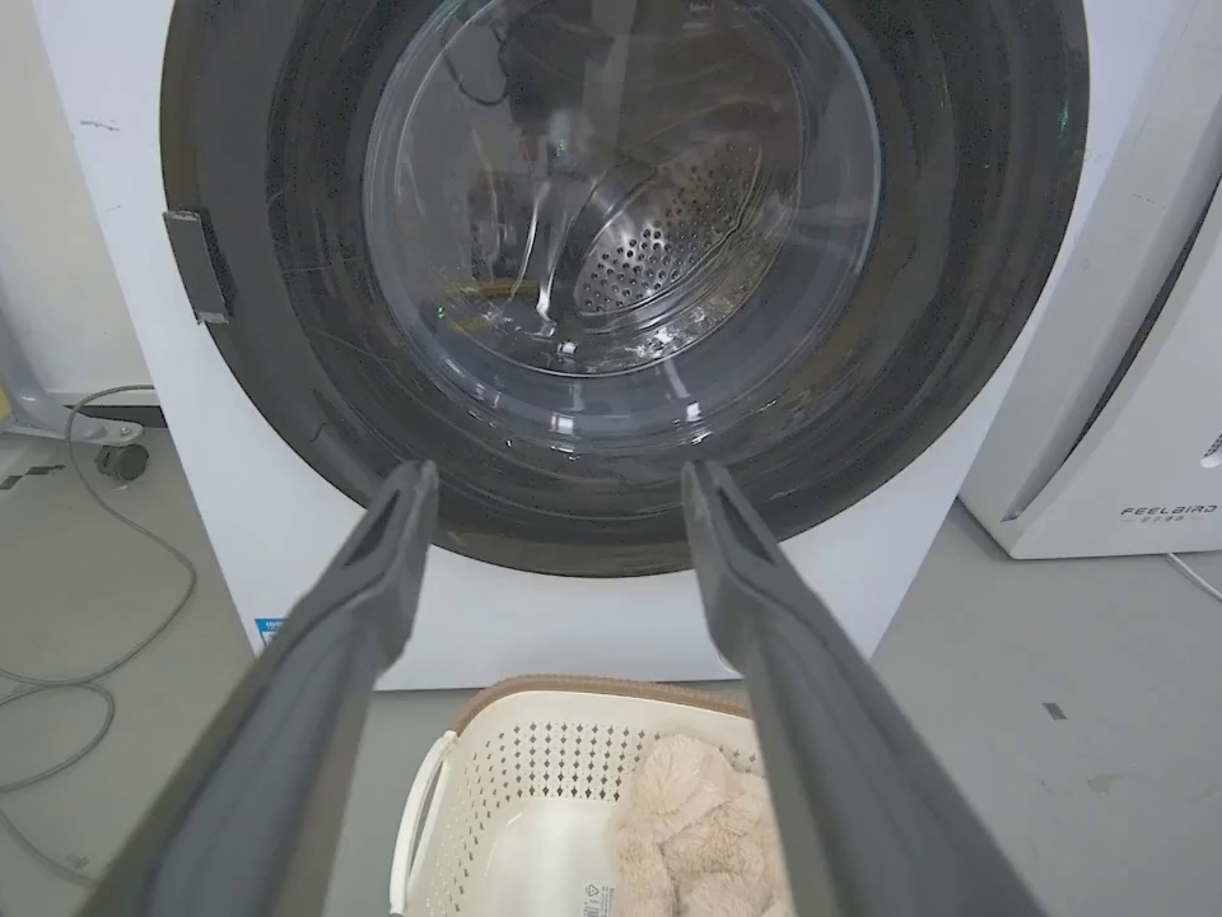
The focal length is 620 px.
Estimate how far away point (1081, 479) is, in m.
0.735
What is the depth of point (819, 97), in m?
0.358
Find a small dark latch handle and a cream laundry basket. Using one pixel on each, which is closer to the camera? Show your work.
Small dark latch handle: at (199, 263), depth ≈ 33.5 cm
Cream laundry basket: at (526, 753), depth ≈ 52.4 cm
Compare the depths: 33.5 < 52.4
Answer: small dark latch handle
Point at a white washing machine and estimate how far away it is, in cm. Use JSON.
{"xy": [526, 624], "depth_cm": 57.1}
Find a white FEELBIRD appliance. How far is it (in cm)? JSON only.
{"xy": [1203, 319], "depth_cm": 59.9}
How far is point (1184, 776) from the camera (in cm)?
58.9
